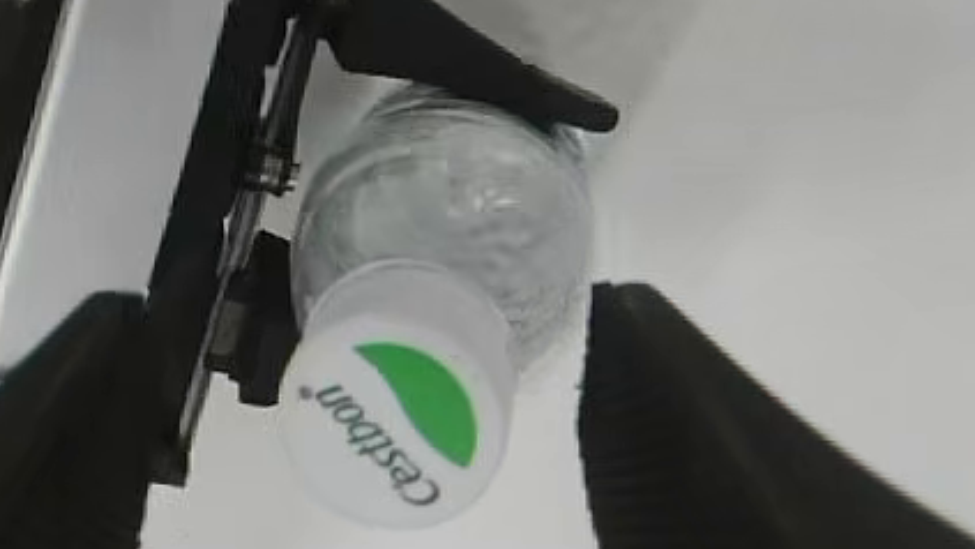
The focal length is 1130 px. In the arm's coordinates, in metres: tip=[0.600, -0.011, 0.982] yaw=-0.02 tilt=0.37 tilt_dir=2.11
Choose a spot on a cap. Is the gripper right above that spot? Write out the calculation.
Cap: pixel (402, 425)
Going straight down, the gripper lands at: (421, 278)
Offset right in the image ≈ -0.002 m
Offset up in the image ≈ -0.019 m
Image right, in the arm's axes = (cos(yaw), sin(yaw)) = (cos(-0.02), sin(-0.02)) = (1.000, -0.020)
Image up, in the arm's axes = (-sin(yaw), cos(yaw)) = (0.020, 1.000)
Move = offset right · image right + offset up · image up = -0.002 · (1.000, -0.020) + (-0.019) · (0.020, 1.000) = (-0.002, -0.019) m
Target = tip + move = (0.600, -0.011) + (-0.002, -0.019) = (0.598, -0.030) m
Length of the move = √((-0.002)² + (-0.019)²) = 0.019 m
Lined up (within 0.02 m)? 0.019 < 0.02, so yes
